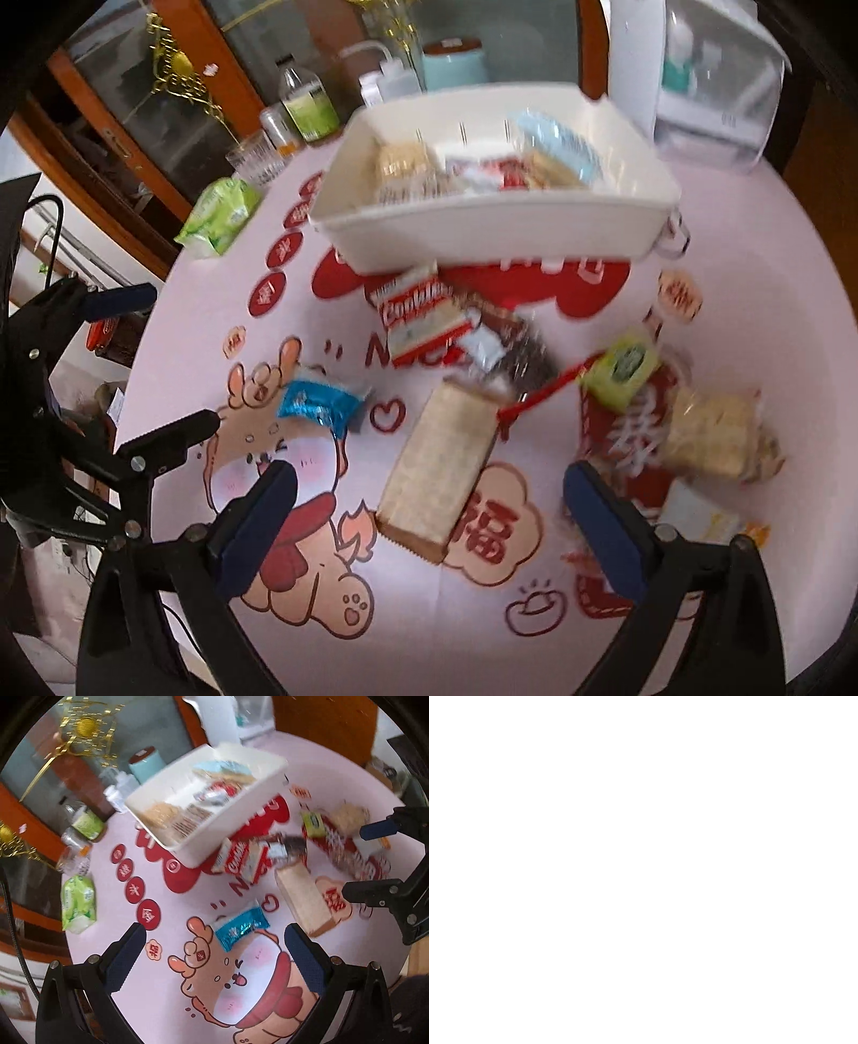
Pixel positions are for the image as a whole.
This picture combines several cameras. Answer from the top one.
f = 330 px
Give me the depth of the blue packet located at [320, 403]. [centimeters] 25.1 cm.
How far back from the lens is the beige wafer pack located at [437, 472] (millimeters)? 220 mm.
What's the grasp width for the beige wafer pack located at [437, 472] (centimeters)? 5.7 cm.
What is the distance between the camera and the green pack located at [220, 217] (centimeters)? 40.0 cm.
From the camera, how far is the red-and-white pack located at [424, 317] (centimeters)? 26.1 cm.
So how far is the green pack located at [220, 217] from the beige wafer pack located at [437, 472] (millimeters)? 494 mm.
